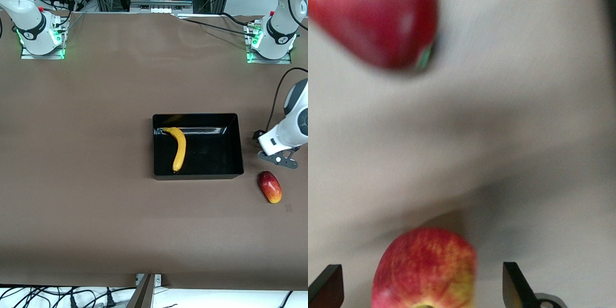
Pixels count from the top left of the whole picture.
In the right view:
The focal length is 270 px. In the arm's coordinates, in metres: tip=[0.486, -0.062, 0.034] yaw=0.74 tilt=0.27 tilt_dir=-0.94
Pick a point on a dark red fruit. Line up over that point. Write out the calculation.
Dark red fruit: at (370, 28)
Going straight down, the gripper lands at: (424, 269)
Offset right in the image ≈ -0.017 m
Offset up in the image ≈ 0.132 m
Image right, in the arm's axes = (cos(yaw), sin(yaw)) = (cos(0.74), sin(0.74)) = (0.738, 0.674)
Image up, in the arm's axes = (-sin(yaw), cos(yaw)) = (-0.674, 0.738)
Move = offset right × image right + offset up × image up = -0.017 × (0.738, 0.674) + 0.132 × (-0.674, 0.738) = (-0.102, 0.086) m
Goal = tip + move = (0.486, -0.062) + (-0.102, 0.086) = (0.384, 0.024) m
Length of the move = √((-0.102)² + 0.086²) = 0.133 m
Lined up before moving (within 0.02 m)? 0.133 ≥ 0.02, so no
